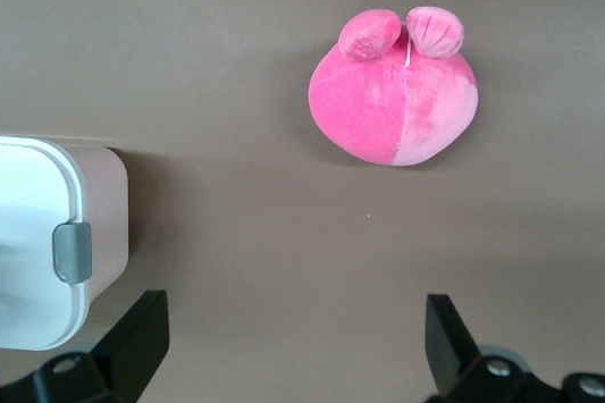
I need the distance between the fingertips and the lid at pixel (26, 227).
approx. 433 mm
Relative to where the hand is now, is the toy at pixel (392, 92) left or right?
right
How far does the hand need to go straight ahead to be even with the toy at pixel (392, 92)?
approx. 275 mm
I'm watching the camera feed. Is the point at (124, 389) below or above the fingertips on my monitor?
below
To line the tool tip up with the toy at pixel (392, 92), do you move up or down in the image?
up
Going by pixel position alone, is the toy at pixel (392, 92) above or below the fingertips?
above
